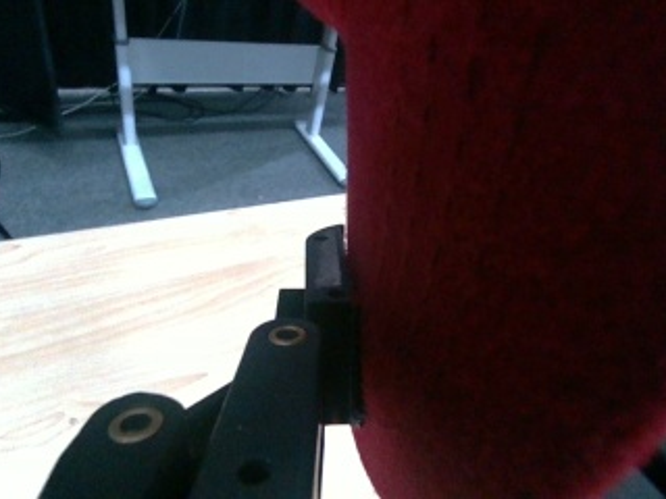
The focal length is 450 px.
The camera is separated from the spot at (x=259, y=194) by 160.3 cm.
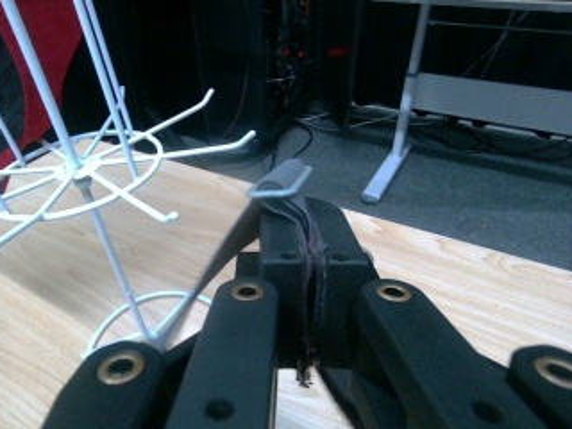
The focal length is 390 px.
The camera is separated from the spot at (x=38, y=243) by 46.7 cm.
